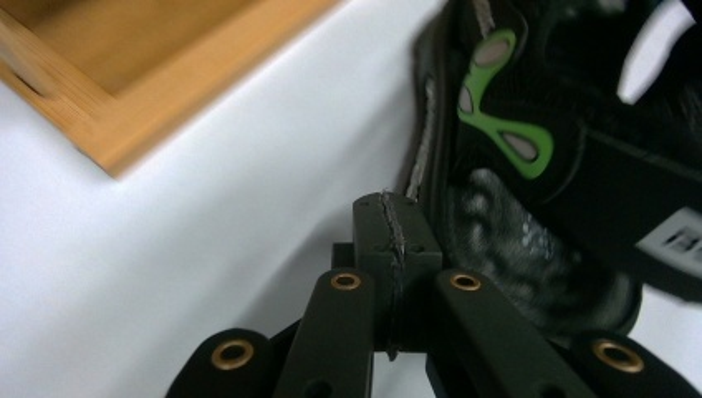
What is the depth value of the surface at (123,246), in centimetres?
Around 12.0 centimetres.

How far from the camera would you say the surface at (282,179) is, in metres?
The surface at (282,179) sits about 0.137 metres away.

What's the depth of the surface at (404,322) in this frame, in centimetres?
About 7.9 centimetres from the camera.

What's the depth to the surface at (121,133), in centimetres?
It's 12.5 centimetres away.

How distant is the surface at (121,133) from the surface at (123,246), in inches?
Roughly 1.5 inches in a straight line.

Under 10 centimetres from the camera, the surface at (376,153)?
No

